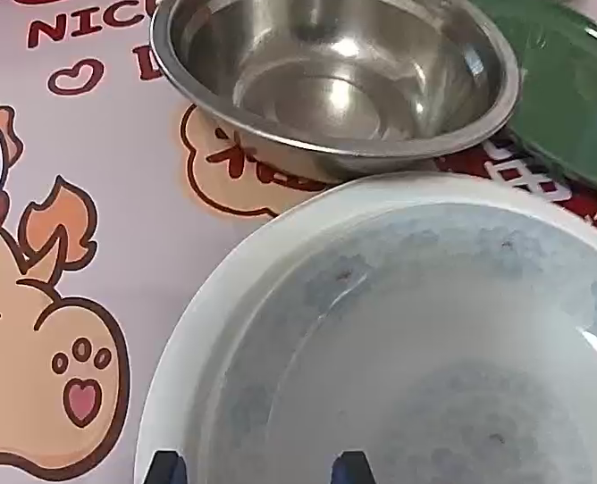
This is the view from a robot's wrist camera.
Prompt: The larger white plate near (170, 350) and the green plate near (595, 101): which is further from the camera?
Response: the green plate

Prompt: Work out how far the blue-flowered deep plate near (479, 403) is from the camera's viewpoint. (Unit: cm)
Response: 17.4 centimetres

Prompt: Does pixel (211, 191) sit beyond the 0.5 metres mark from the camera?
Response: no

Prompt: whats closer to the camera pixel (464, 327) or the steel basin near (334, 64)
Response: pixel (464, 327)

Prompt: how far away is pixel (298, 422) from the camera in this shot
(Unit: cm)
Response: 16.0 centimetres

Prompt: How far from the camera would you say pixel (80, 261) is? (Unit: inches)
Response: 7.8 inches

